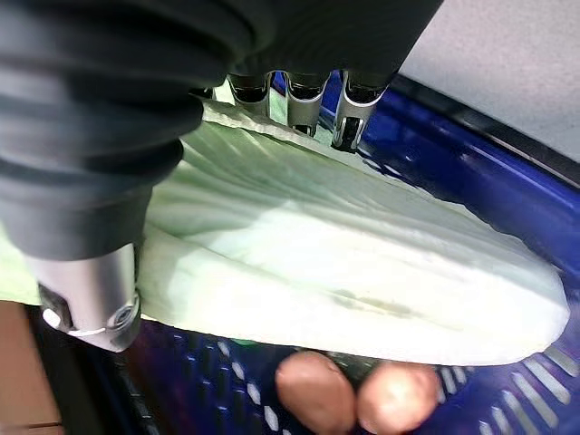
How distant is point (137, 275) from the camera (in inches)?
3.44

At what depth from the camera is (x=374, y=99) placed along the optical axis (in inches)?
4.86

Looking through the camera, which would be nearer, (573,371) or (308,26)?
(308,26)

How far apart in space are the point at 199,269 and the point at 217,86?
0.054m

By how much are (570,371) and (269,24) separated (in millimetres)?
259

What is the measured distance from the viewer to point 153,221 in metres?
0.090

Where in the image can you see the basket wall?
(471, 162)

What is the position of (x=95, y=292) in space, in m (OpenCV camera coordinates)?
(-0.044, 0.015, 0.070)

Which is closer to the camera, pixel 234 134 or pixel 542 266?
pixel 234 134

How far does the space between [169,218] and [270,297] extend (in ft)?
0.140

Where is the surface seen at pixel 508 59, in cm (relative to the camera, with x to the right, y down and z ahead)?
(42.3, -31.1, 51.9)

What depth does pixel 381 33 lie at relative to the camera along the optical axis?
2.90 inches

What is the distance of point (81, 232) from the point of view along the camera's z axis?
5.7 centimetres

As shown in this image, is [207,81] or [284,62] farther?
[284,62]

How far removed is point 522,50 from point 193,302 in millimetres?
718

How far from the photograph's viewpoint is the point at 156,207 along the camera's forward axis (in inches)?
3.52

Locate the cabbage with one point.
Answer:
(345, 262)

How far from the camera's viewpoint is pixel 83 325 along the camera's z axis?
7.7 centimetres

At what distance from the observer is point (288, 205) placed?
99 mm
